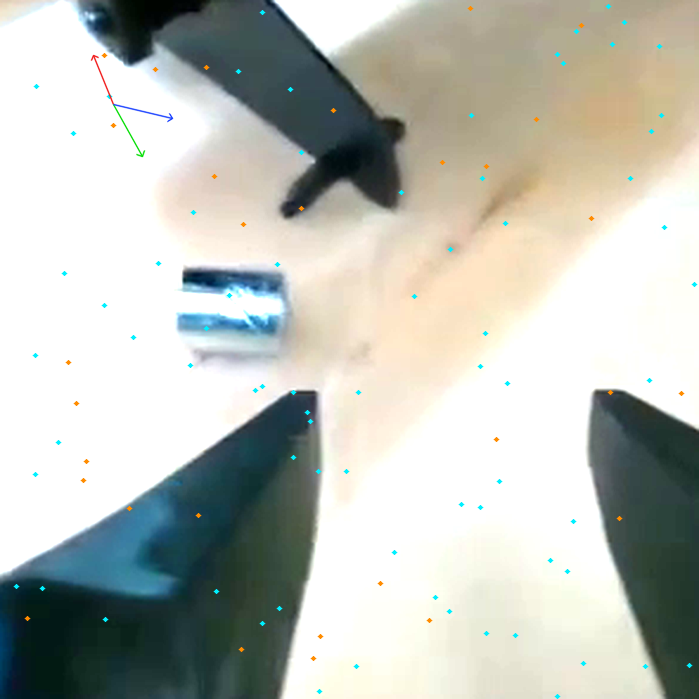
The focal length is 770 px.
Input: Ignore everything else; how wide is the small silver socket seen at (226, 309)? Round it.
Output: about 2cm
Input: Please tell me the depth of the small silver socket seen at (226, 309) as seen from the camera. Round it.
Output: about 15cm
